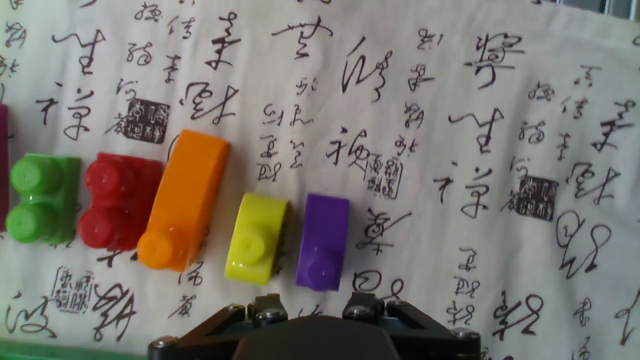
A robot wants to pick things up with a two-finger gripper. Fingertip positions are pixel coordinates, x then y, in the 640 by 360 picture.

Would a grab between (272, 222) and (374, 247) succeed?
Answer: No

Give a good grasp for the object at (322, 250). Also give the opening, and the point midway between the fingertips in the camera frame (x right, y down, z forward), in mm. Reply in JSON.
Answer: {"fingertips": [[288, 249], [352, 257]], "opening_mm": 46, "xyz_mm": [-1, 55, 318]}

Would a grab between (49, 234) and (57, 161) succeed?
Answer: No

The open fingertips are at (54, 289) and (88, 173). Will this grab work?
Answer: No

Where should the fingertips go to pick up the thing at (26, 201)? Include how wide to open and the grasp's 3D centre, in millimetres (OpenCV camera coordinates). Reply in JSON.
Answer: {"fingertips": [[42, 258], [54, 138]], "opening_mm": 87, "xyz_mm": [-198, 16, 327]}

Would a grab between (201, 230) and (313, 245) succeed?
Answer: No

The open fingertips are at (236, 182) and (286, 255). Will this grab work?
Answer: No

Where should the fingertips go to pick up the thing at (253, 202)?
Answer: [[220, 231], [293, 247]]

